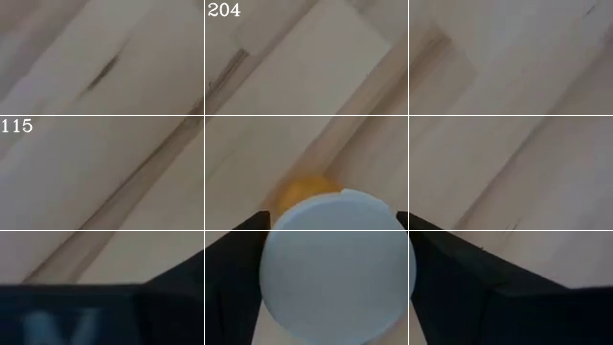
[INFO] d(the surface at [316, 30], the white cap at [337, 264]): 11.4 cm
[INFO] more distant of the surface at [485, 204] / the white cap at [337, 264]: the surface at [485, 204]
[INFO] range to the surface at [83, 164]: 13.9 cm
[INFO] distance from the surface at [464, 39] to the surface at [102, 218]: 20.2 cm
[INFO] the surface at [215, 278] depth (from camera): 6.2 cm
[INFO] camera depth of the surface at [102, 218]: 14.3 cm
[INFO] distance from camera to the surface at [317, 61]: 15.2 cm
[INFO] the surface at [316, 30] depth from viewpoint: 15.0 cm
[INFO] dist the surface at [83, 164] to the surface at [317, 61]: 11.8 cm
